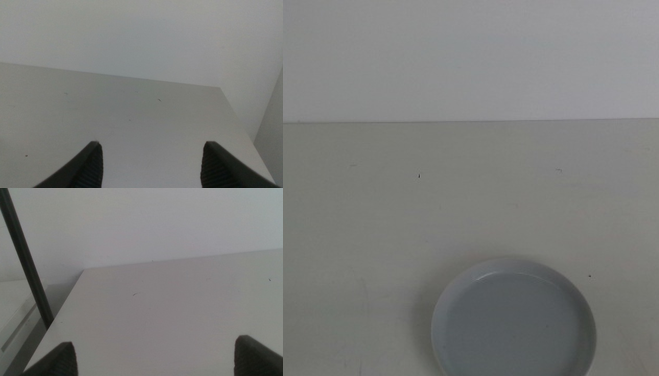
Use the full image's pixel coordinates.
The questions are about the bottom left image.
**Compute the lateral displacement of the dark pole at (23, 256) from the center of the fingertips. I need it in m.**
left: 0.207 m

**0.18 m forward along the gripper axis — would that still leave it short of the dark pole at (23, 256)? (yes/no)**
yes

